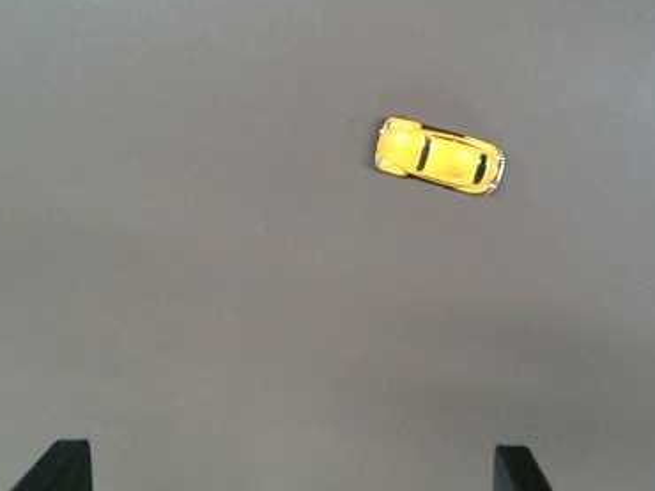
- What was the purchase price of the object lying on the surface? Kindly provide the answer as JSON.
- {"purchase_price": null, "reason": "The price cannot be determined from the photo."}
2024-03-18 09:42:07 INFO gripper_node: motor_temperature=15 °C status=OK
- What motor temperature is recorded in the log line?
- 15 °C
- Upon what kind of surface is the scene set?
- A plain, flat grey surface
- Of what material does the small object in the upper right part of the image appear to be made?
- It appears to be made of painted metal or plastic.
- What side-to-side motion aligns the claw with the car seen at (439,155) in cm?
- right: 9.4 cm
